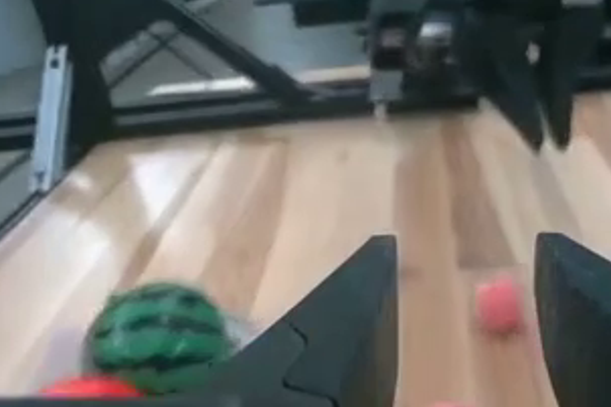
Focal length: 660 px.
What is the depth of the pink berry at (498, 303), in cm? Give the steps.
Real size ≈ 3.0 cm
Endpoints: (494, 278), (504, 334)
Size in pixels = √((504 - 494)² + (334 - 278)²) = 57 px
Depth = focal length · real size / size in pixels = 660 · 3.0 / 57 = 34.7 cm
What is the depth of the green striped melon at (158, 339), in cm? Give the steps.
Real size ≈ 5.8 cm
Endpoints: (90, 339), (227, 339)
Size in pixels = 227 - 90 = 137 px
Depth = focal length · real size / size in pixels = 660 · 5.8 / 137 = 27.9 cm
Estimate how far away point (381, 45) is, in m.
0.401
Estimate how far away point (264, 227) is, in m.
0.502
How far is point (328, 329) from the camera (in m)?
0.073
